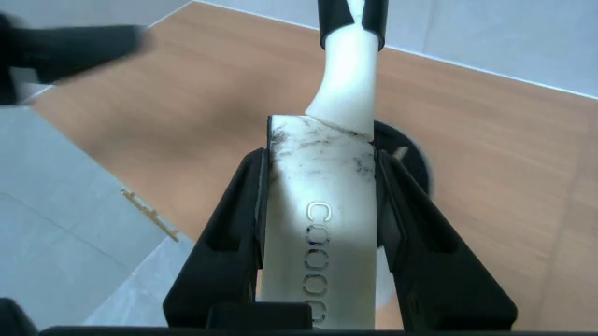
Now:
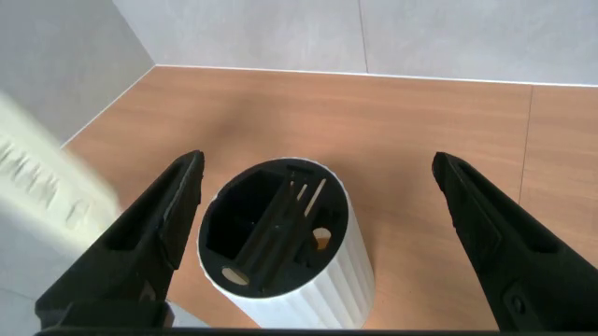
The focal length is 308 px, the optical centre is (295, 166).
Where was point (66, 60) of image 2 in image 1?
out of view
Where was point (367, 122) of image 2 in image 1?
[416, 104]
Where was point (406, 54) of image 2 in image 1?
[471, 41]
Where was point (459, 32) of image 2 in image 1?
[538, 27]
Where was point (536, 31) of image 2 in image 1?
out of view
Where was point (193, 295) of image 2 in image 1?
hidden
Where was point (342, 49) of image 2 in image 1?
[403, 23]
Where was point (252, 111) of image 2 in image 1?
[294, 68]
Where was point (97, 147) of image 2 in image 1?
[125, 73]
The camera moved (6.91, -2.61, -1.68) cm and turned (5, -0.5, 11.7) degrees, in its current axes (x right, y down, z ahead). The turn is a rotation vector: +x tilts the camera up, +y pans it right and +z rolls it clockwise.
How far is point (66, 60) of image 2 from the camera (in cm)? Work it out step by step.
In image 1: out of view, so can't triangulate
Depth by eye ≈ 87.4 cm
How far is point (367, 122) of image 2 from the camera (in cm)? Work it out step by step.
In image 1: (416, 104)
Lens distortion: small
Corrected for the turn = (416, 104) rotated by (-5, 0.5, -11.7) degrees = (405, 108)
Disparity in x = 405 - 367 = 38 px
Pixels from centre = 405 - 295 = 110 px
Depth = (focal length * move right - pixels from centre * move ahead) / disparity = (308 * 6.91 - 110 * (-1.68)) / 38 = (2128.28 - (-184.8)) / 38 = 2313.08 / 38 = 60.9 cm
